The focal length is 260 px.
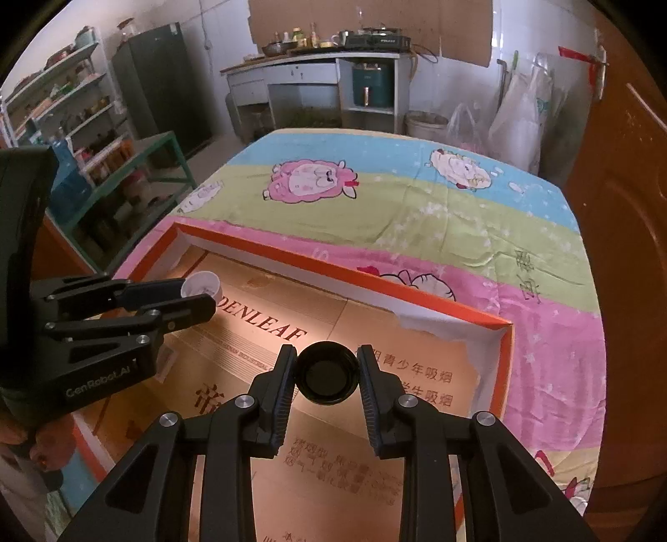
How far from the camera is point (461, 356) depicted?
0.15m

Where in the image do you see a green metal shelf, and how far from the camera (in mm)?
(136, 162), 936 mm

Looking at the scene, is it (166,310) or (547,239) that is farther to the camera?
(547,239)

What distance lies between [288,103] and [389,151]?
5.343 feet

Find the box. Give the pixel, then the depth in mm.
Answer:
(334,267), 168 mm

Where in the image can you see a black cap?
(327, 375)

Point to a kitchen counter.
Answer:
(313, 63)

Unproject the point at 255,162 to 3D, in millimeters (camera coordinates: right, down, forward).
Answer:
(-111, -185, 346)

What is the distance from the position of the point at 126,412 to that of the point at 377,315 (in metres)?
0.22

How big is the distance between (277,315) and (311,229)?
96mm

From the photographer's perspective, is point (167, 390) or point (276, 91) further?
point (276, 91)

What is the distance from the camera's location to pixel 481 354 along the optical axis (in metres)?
0.14

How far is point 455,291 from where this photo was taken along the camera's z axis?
183 mm

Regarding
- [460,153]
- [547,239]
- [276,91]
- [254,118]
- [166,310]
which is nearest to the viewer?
[166,310]

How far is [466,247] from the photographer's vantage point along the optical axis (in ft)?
0.68

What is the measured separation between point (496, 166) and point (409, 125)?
1.27 metres

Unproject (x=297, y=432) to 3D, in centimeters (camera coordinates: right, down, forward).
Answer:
(-1.8, 8.5, 13.1)

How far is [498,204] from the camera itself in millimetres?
244

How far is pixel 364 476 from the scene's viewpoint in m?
0.11

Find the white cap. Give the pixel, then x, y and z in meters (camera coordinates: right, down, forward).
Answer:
(204, 282), at (-0.090, -0.002, 0.172)

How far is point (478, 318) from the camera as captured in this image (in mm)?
138

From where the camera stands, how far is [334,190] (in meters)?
0.27
